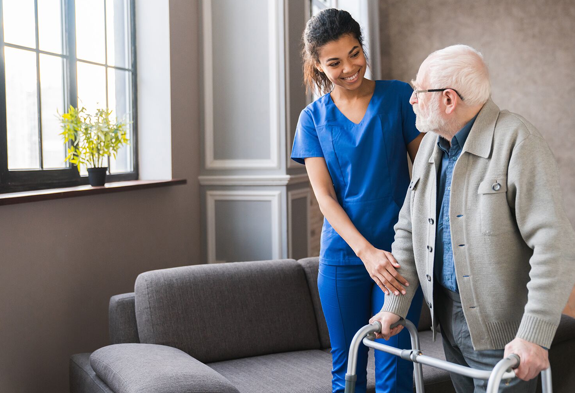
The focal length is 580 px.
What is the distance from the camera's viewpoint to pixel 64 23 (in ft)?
9.08

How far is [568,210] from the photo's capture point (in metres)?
6.97

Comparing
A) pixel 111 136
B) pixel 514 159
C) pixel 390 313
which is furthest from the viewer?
pixel 111 136

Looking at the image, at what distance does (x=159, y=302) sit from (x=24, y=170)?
829 mm

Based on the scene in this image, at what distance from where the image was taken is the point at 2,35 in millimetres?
2378

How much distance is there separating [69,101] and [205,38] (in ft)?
3.63

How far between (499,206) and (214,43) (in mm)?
2732

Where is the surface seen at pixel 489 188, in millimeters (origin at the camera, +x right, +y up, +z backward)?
(425, 17, -1219)

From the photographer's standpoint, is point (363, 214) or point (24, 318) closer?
point (363, 214)

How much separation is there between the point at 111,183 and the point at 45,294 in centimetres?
75

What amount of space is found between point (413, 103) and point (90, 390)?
1.43m

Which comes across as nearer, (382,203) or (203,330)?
(382,203)

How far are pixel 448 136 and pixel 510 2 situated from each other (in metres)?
6.53

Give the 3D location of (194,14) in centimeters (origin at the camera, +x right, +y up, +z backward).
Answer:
(-57, 111, -355)

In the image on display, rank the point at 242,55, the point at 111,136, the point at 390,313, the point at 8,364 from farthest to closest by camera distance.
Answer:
the point at 242,55
the point at 111,136
the point at 8,364
the point at 390,313

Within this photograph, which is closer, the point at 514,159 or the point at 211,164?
the point at 514,159

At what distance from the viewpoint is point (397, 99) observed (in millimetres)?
1741

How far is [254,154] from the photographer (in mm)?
3576

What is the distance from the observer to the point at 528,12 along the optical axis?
6958mm

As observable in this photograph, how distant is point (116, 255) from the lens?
113 inches

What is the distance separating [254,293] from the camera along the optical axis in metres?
2.51

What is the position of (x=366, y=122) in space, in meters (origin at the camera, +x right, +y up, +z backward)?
(0.24, 0.22, -1.72)

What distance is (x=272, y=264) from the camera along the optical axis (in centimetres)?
264
